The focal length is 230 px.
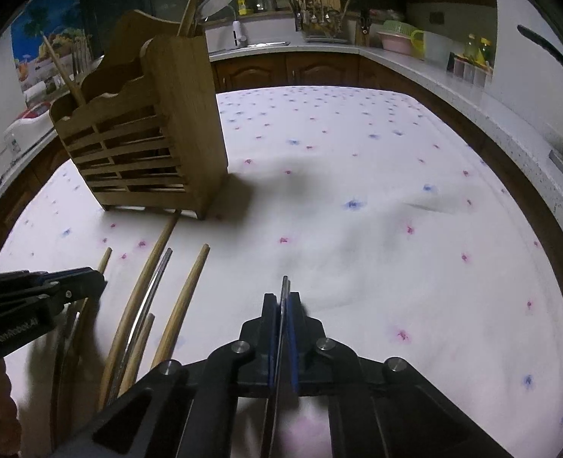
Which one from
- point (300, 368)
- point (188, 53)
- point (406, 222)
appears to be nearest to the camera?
point (300, 368)

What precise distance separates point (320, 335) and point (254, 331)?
0.027m

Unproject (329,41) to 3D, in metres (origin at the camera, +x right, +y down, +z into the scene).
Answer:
(0.300, -1.161, 1.081)

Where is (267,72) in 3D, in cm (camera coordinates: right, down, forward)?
(-6.6, -77.8, 97.4)

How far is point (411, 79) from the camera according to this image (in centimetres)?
43.8

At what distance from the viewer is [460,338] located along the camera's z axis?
3.73 inches

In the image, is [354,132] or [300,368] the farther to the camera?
[354,132]

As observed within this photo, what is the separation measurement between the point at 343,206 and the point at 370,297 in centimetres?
7.4

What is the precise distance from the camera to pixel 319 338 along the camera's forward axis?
81mm

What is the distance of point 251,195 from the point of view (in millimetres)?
189

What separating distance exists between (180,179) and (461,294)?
0.674ft

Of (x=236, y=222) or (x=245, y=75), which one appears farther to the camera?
(x=245, y=75)

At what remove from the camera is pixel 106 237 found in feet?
0.570

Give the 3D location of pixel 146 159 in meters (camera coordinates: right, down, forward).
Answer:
(-0.096, -0.051, 0.142)

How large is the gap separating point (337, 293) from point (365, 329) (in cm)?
2.6

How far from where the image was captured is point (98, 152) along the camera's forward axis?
14.1 cm

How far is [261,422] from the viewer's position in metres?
0.082

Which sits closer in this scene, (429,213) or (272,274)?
(272,274)

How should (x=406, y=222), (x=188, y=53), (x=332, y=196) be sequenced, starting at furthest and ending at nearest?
(x=332, y=196) > (x=406, y=222) > (x=188, y=53)

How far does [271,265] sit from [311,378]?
0.085 meters

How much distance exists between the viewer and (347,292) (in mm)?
126

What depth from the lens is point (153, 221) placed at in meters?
0.180

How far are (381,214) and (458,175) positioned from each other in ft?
0.405
